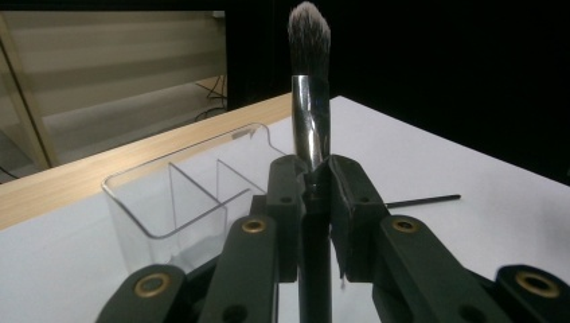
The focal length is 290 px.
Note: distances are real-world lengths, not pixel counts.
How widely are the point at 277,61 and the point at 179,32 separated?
1.944 ft

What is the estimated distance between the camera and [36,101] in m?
1.129

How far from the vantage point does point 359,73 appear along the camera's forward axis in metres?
1.033

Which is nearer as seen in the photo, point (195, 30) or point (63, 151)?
point (63, 151)

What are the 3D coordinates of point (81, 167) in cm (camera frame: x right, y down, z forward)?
(-24.5, 0.7, 34.8)

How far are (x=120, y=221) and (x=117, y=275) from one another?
87mm

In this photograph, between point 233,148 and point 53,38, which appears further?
point 53,38

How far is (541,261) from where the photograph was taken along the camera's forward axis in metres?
0.299

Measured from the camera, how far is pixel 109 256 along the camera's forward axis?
9.18 inches

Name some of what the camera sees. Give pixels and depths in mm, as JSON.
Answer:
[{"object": "makeup brush", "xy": [309, 121], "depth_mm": 84}]

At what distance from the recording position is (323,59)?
83 millimetres

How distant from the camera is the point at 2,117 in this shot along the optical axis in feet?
3.502

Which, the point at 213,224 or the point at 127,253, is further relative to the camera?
the point at 127,253

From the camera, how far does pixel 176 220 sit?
213 mm

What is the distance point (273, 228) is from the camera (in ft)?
0.215

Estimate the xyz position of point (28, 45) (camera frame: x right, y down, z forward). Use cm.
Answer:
(-92.2, -41.9, 104.2)

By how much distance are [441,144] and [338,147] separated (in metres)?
0.193

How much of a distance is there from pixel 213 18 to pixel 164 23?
12.20 inches
